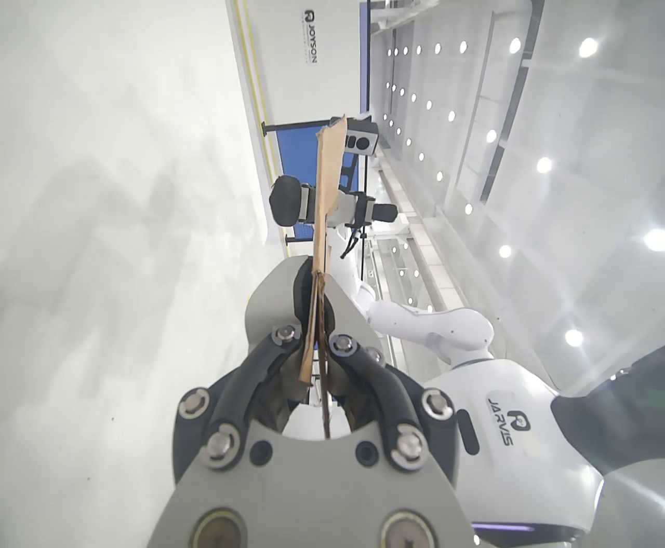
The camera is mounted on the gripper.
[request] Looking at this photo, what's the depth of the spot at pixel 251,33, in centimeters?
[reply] 214.2 centimeters
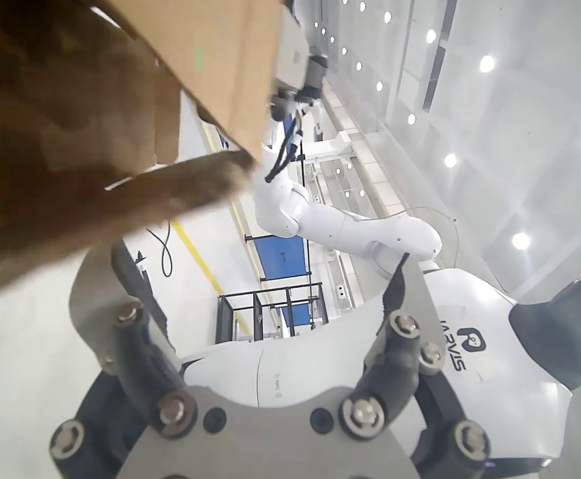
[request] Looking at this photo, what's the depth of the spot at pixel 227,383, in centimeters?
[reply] 45.8 centimeters
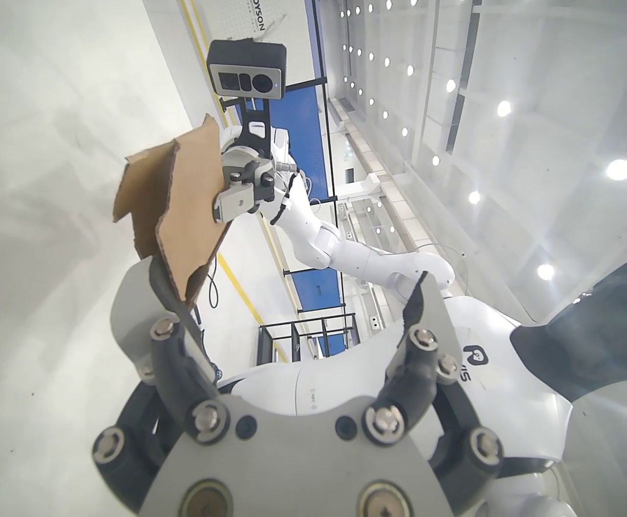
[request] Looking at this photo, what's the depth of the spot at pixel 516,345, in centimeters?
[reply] 35.8 centimeters
